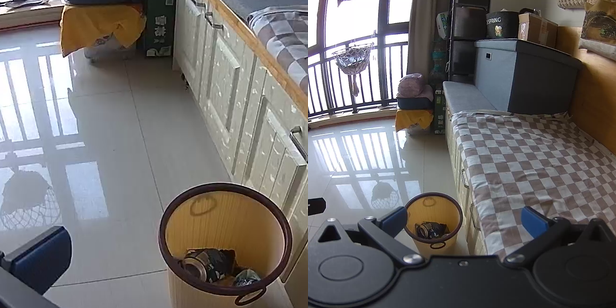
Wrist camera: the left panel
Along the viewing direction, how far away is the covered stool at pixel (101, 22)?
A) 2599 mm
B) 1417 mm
B
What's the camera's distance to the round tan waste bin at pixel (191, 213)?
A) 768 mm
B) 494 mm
A
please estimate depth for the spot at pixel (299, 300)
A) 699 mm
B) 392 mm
A
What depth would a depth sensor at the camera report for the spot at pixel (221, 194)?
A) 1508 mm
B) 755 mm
B
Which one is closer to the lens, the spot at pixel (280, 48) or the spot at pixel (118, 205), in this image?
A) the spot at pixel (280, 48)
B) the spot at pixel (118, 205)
A
